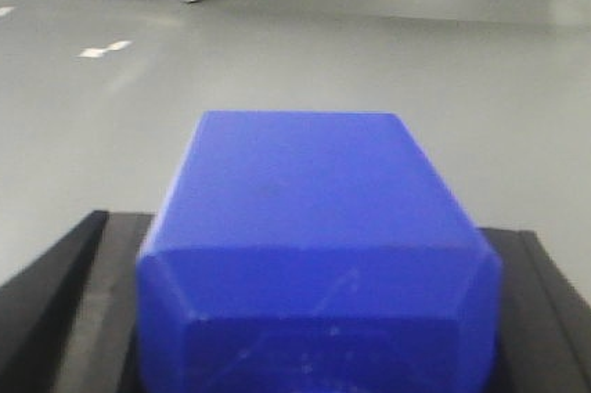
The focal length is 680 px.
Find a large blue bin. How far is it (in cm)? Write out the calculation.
Pixel: (317, 278)
Opposite edges: (138, 296), (497, 301)
Size in the image = sqrt((497 - 138)^2 + (301 - 296)^2) = 359 px
Actual size: about 4.7 cm
Distance from the camera = focal length * actual size / size in the image = 680 * 4.7 / 359 = 8.9 cm
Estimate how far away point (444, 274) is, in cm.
8.7
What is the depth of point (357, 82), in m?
1.930
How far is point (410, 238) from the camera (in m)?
0.093
